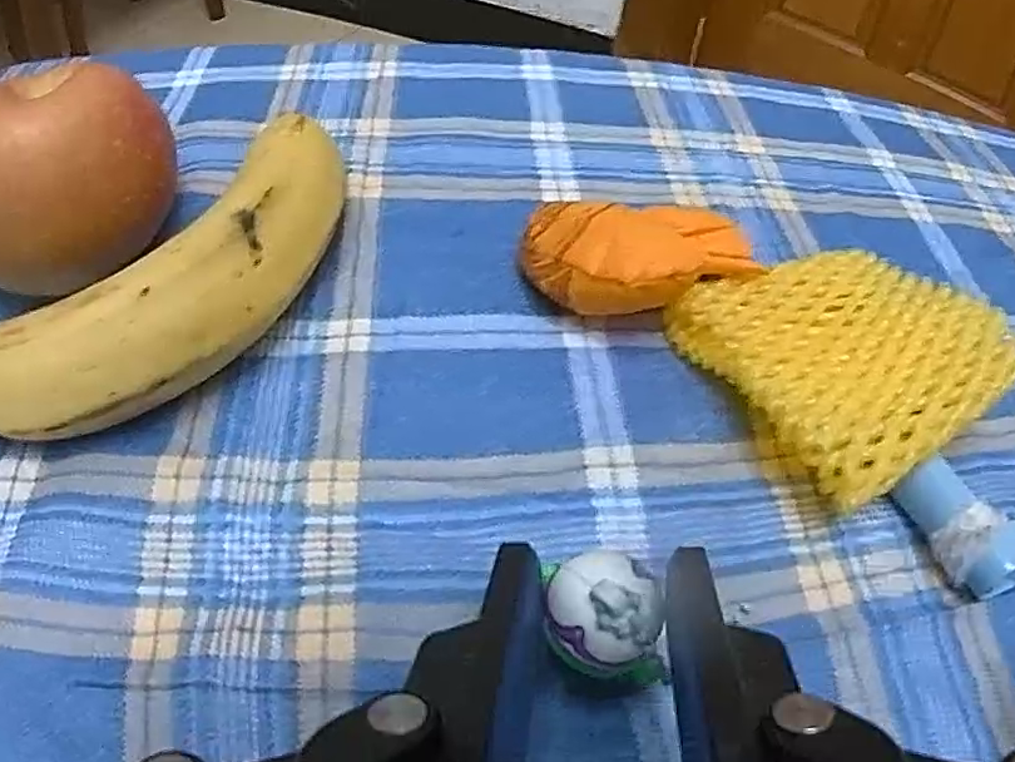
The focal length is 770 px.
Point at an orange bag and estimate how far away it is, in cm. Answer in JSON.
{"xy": [598, 258], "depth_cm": 19.4}
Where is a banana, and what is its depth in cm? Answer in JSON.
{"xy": [90, 360], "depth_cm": 14.1}
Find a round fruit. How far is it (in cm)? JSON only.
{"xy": [55, 184], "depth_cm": 15.1}
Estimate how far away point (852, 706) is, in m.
0.151
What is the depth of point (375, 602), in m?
0.148
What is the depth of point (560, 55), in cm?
32.4
